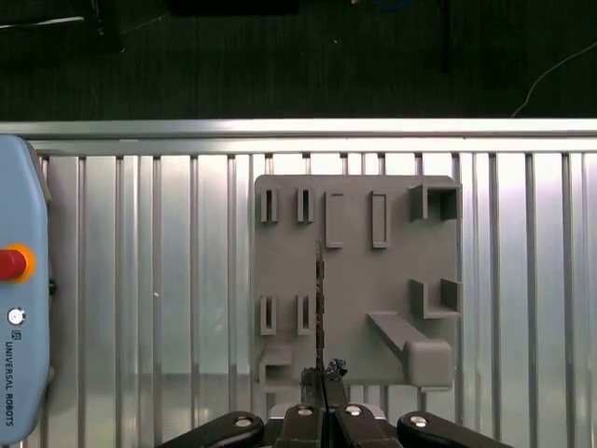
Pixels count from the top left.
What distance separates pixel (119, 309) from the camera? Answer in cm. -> 38.5
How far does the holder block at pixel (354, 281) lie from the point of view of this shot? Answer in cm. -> 38.0
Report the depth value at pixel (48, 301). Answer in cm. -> 35.3
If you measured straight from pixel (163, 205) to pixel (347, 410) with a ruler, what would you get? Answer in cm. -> 32.4
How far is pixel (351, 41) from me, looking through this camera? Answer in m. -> 1.209
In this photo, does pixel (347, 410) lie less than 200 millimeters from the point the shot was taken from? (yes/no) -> yes
